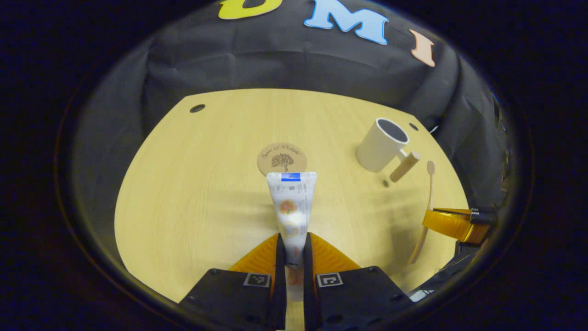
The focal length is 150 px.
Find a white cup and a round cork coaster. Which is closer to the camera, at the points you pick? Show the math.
White cup: pixel (384, 141), depth ≈ 24.0 cm
Round cork coaster: pixel (280, 157), depth ≈ 29.4 cm
Depths: 24.0 < 29.4
Closer to the camera: white cup
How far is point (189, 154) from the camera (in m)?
0.273
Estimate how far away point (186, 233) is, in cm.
17.2
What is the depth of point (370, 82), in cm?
57.2
